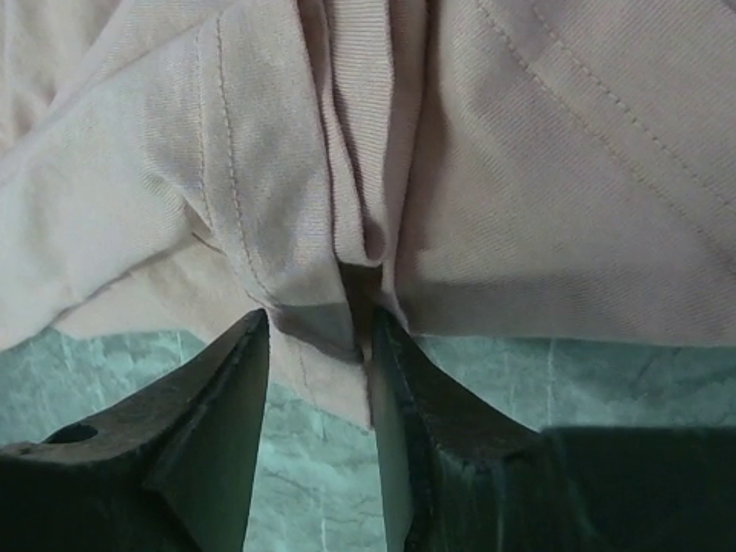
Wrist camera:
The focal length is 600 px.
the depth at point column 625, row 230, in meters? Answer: Estimated at 0.113 meters.
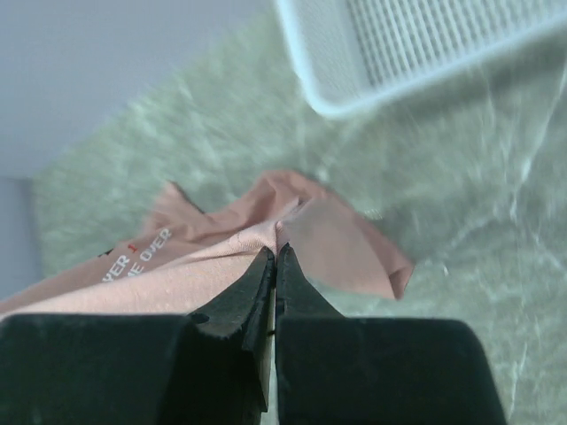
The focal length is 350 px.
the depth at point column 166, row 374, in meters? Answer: Estimated at 0.031 meters.
